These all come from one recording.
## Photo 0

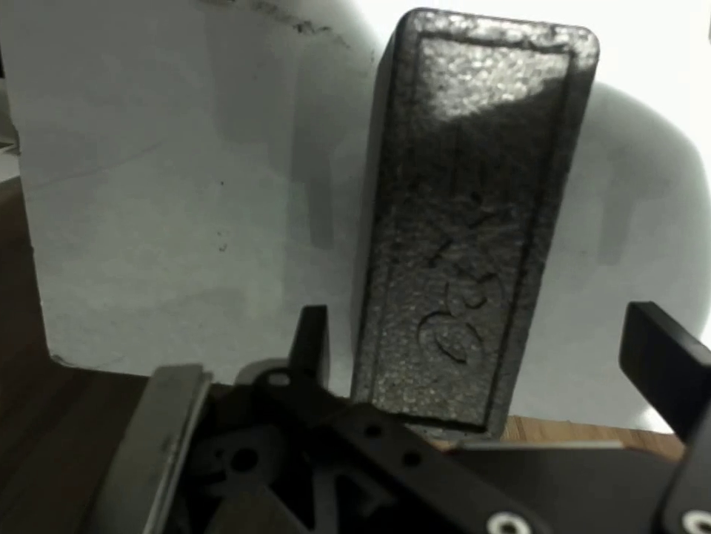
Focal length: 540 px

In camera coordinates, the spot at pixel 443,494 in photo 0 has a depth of 7.4 cm.
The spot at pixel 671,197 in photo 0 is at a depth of 16.3 cm.
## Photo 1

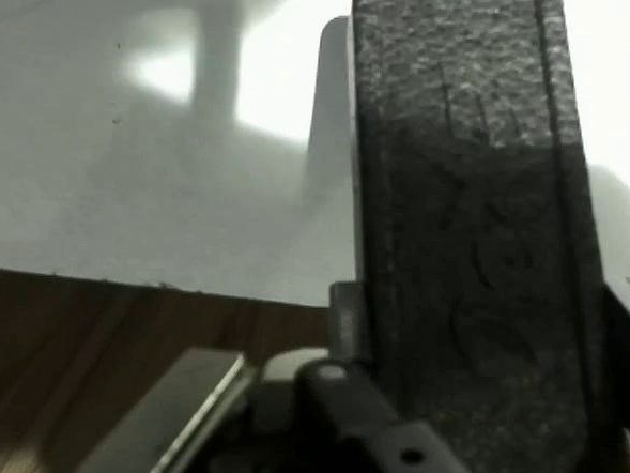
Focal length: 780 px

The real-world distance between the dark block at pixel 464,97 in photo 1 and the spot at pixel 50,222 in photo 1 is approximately 15.5 cm.
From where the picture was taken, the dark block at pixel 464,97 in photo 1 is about 16.8 cm away.
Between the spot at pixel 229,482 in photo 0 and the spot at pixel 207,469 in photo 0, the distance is 0.8 cm.
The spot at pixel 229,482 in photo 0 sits 11.6 cm from the camera.
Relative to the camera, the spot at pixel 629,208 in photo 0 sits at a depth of 16.6 cm.
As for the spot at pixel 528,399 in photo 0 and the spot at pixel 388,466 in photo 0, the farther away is the spot at pixel 528,399 in photo 0.
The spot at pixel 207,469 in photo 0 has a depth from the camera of 11.0 cm.
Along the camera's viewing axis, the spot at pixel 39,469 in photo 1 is 42.5 cm out.
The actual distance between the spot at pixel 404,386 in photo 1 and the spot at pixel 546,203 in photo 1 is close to 4.9 cm.
